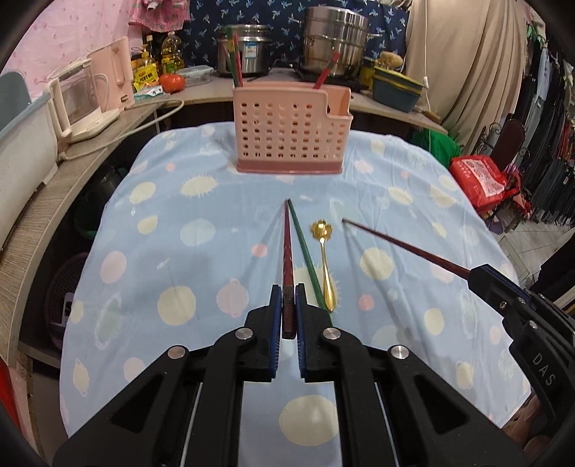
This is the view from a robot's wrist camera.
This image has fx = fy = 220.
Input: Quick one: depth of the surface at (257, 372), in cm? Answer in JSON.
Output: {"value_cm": 6.5}
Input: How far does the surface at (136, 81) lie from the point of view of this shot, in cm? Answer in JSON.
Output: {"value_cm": 57.2}
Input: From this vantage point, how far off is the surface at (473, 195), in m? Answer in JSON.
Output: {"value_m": 0.730}
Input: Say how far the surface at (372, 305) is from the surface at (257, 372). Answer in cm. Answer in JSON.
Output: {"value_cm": 19.4}
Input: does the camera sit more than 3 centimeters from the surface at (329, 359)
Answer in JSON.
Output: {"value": true}
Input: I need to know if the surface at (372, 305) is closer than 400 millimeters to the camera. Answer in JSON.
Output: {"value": true}
